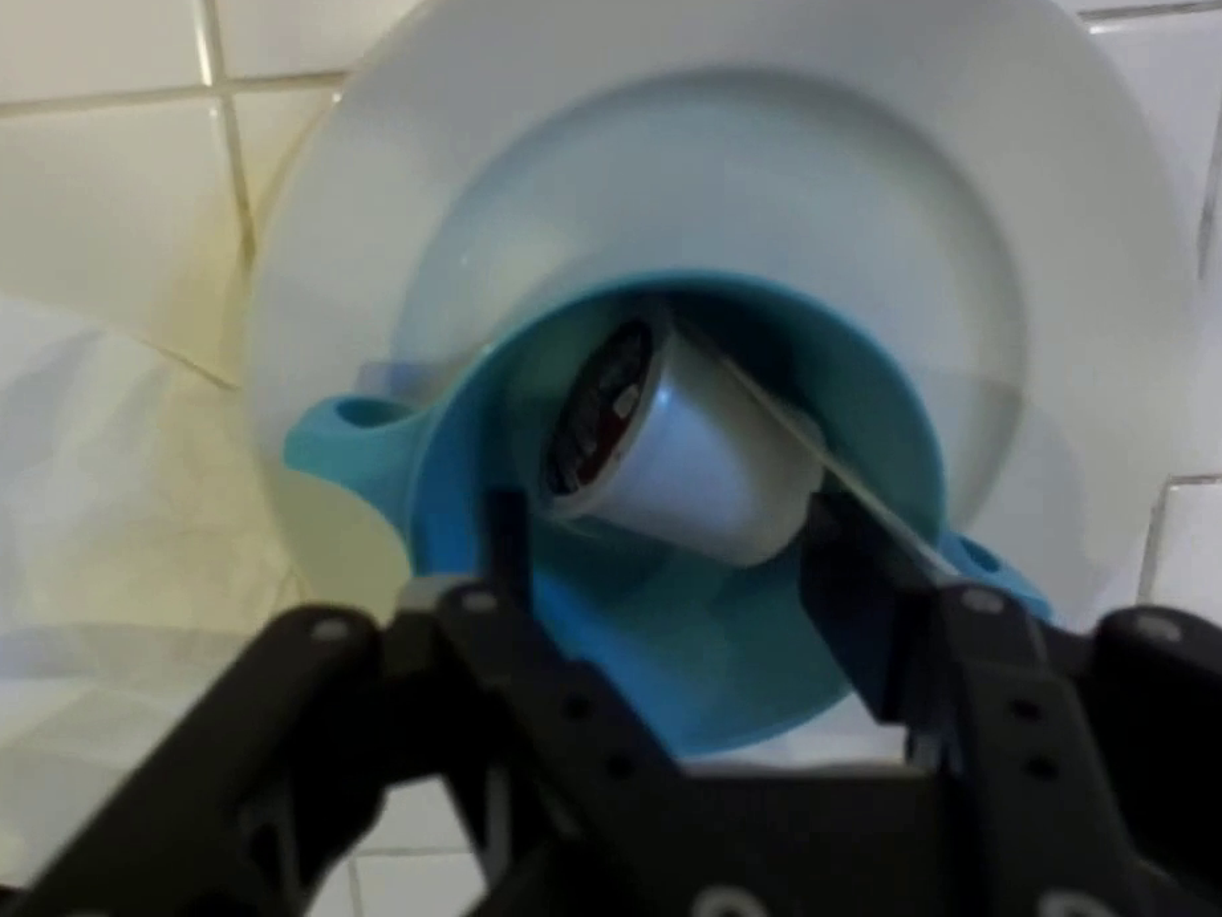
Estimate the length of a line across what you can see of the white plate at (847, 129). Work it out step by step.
Actual size ≈ 19.4 cm
Edge pixels: (310, 143), (1196, 324)
Apparent size = √((1196 - 310)² + (324 - 143)²) = 904 px
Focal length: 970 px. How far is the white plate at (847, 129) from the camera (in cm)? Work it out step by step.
Depth = focal length × actual size / apparent size = 970 × 19.4 / 904 = 20.8 cm
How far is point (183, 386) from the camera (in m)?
0.247
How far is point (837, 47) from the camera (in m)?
0.197
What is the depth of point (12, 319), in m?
0.242
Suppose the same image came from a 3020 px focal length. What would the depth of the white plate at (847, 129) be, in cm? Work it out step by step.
Depth = focal length × actual size / apparent size = 3020 × 19.4 / 904 = 64.8 cm
